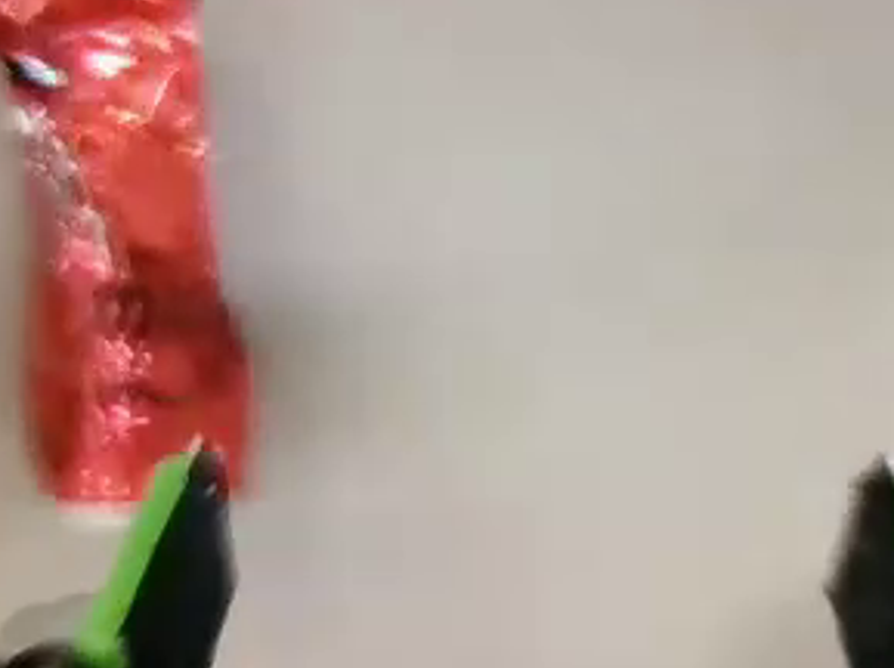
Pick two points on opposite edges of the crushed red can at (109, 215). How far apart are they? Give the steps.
Actual size ≈ 4.1 cm
Opposite edges: (30, 226), (208, 202)
Size in the image = √((208 - 30)² + (226 - 202)²) = 180 px
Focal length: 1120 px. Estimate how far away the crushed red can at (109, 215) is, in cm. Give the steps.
Distance = focal length · actual size / size in the image = 1120 · 4.1 / 180 = 25.5 cm
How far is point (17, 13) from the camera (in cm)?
22.7
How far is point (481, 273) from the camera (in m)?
0.32
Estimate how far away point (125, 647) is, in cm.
11.0
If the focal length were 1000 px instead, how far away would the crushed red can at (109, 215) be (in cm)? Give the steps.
Distance = focal length · actual size / size in the image = 1000 · 4.1 / 180 = 22.8 cm
